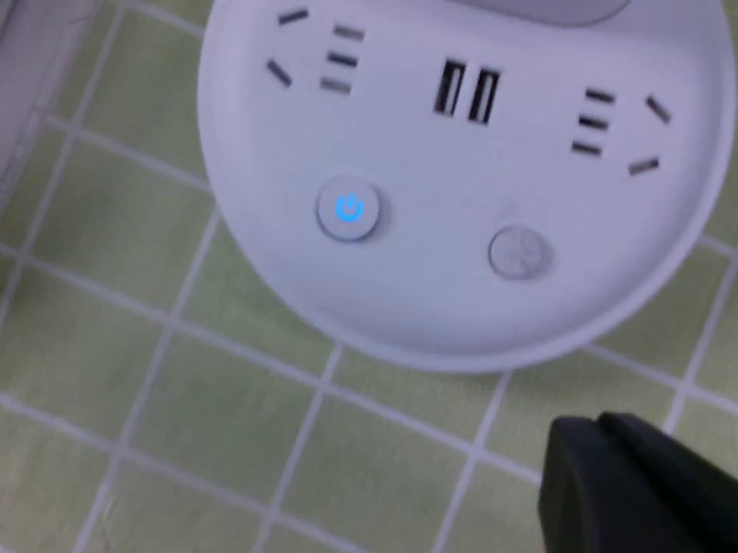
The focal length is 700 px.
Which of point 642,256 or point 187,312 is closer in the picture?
point 642,256

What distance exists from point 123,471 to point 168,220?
0.075 metres

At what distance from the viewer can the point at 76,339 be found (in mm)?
202

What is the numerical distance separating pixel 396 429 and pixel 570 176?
8.6 cm

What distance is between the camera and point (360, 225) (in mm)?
170

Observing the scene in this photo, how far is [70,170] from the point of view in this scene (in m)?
0.203

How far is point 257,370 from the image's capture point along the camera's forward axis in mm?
203

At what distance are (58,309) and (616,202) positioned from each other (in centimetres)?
15.7

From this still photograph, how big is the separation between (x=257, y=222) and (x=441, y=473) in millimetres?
91

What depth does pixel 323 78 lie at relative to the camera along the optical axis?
0.172m

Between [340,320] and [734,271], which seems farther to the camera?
[734,271]

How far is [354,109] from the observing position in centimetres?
17.2

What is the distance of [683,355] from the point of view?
0.205 meters

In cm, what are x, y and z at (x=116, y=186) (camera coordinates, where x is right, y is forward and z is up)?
(-7.4, 20.3, 2.7)

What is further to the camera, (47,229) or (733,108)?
(47,229)

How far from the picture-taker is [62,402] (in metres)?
0.201

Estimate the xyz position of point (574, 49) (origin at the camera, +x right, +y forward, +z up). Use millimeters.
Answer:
(50, 173, 55)

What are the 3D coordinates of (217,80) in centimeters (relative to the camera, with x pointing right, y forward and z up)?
(-3.8, 17.5, 4.9)

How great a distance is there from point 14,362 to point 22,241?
3.6 centimetres

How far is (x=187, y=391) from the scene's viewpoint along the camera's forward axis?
20.2 centimetres

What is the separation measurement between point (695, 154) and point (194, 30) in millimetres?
140
